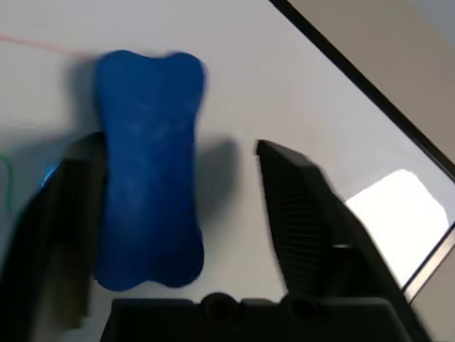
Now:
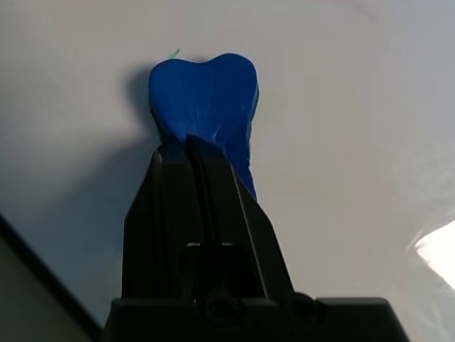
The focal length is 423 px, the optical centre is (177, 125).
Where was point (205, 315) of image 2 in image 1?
on the gripper
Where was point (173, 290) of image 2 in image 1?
on the gripper
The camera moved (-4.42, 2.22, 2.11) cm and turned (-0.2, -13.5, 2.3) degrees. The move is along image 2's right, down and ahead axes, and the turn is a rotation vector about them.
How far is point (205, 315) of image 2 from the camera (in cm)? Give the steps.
In image 1: it moves with the camera, so can't triangulate
Estimated depth ≈ 6.4 cm
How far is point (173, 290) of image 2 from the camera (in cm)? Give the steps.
In image 1: it moves with the camera, so can't triangulate
Estimated depth ≈ 7.7 cm
